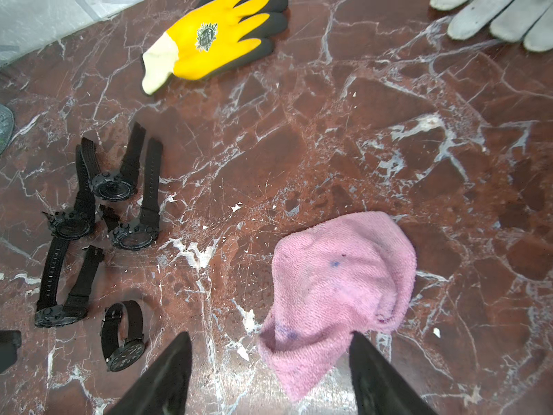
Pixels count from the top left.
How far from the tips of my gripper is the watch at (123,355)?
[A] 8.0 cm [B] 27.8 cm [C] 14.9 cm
[B] 27.8 cm
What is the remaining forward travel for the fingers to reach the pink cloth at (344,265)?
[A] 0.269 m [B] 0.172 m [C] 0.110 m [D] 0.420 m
[C] 0.110 m
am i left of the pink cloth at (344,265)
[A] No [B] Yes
[B] Yes
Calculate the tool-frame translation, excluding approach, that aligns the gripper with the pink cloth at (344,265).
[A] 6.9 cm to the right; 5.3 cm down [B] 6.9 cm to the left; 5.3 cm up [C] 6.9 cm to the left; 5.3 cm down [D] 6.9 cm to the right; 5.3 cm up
[A] 6.9 cm to the right; 5.3 cm down
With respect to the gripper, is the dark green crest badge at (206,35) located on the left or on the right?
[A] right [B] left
[B] left
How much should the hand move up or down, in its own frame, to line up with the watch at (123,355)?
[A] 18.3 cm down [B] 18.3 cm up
[A] 18.3 cm down
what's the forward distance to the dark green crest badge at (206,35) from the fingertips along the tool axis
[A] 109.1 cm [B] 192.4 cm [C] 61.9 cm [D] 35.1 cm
[D] 35.1 cm
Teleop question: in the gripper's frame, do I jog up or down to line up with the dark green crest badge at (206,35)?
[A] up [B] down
[A] up
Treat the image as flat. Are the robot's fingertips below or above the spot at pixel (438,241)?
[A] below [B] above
[A] below
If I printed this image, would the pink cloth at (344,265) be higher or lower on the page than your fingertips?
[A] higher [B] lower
[A] higher
